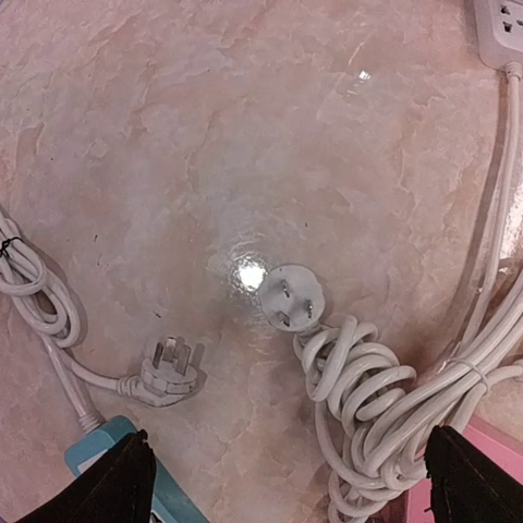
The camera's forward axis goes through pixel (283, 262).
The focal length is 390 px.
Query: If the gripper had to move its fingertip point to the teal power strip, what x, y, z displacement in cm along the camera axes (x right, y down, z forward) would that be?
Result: (-7.5, 11.0, 11.8)
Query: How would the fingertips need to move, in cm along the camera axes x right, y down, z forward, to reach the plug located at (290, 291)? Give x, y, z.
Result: (0.2, -3.6, 10.2)
